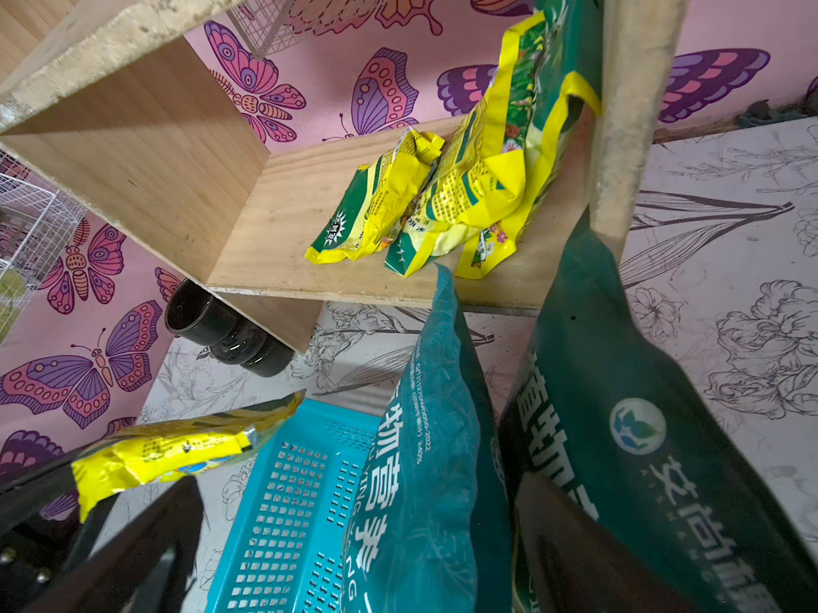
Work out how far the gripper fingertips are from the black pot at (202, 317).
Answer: approx. 39.9 centimeters
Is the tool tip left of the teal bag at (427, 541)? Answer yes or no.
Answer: yes
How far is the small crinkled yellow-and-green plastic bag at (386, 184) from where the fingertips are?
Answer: approx. 18.8 centimeters
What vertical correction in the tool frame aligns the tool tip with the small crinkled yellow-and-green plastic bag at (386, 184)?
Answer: up: 4.9 centimeters
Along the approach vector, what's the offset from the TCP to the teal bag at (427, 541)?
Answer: approx. 2.4 centimeters
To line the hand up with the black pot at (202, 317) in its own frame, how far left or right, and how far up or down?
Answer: left: 20.6 centimeters, then down: 12.6 centimeters
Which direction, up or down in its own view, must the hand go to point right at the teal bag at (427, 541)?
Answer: down
